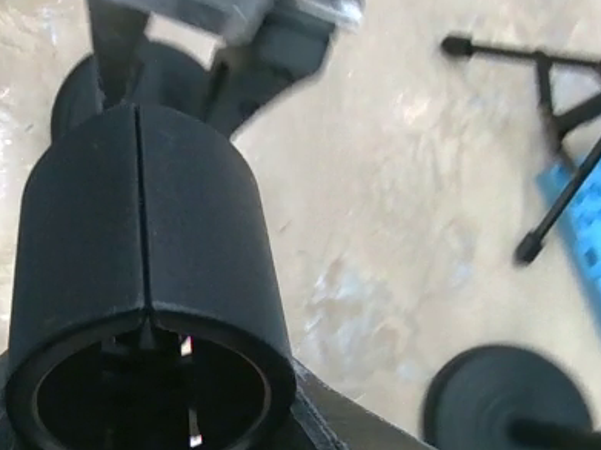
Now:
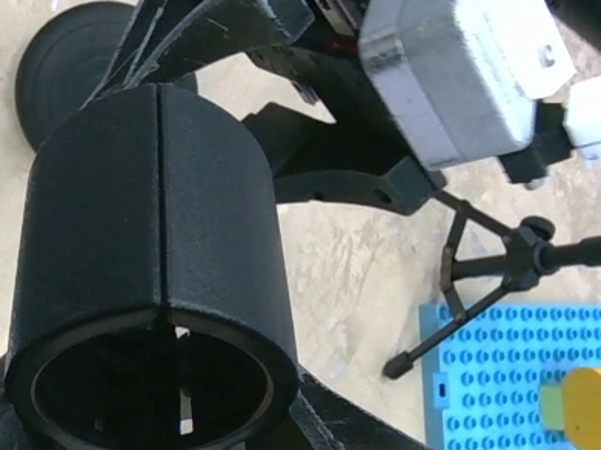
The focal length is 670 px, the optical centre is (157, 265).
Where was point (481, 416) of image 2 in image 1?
out of view
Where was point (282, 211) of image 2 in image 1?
[336, 141]
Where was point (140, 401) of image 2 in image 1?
moved
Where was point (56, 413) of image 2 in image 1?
on the gripper
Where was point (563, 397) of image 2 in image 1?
out of view
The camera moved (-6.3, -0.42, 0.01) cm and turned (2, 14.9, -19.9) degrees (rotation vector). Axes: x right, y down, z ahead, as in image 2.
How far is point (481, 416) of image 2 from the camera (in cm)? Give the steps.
Match in image 1: out of view, so can't triangulate
Depth by eye ≈ 49.4 cm
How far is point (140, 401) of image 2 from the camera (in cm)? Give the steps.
Match in image 1: it moved, so can't triangulate
Depth by eye ≈ 11.8 cm
